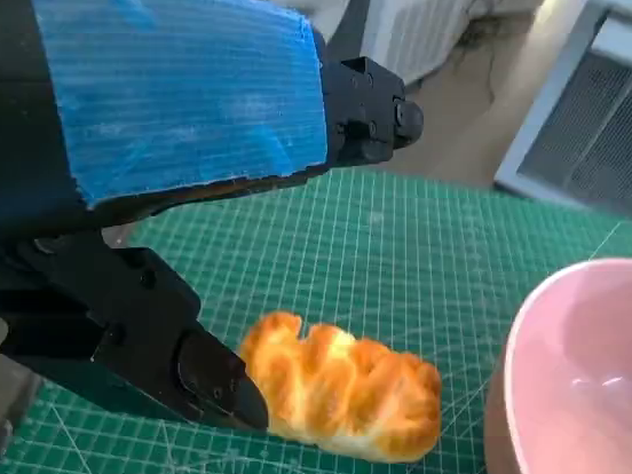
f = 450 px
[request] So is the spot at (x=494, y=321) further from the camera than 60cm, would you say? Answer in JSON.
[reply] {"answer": false}
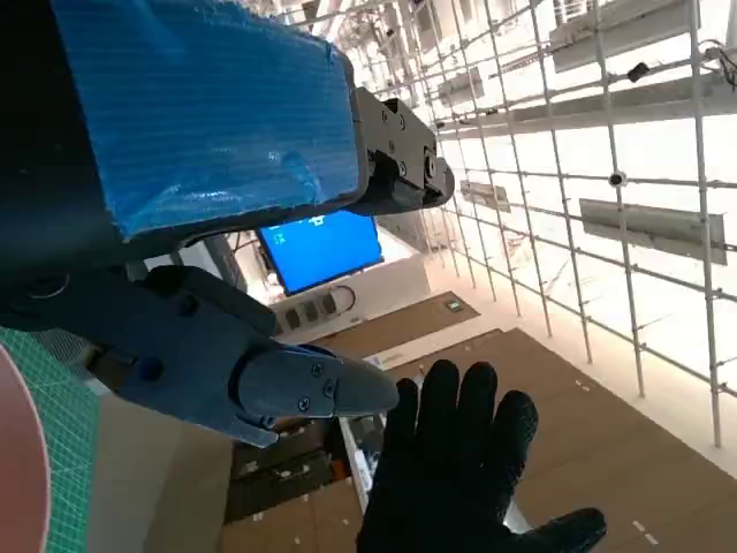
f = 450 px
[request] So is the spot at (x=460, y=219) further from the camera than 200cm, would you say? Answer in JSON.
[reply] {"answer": true}
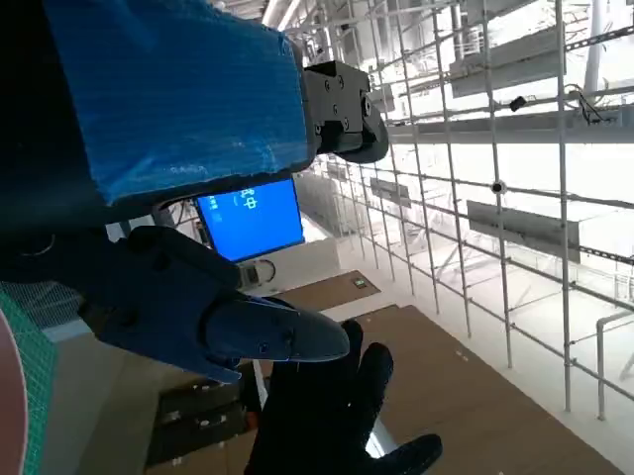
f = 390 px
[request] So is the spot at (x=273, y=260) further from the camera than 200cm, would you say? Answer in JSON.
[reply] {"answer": true}
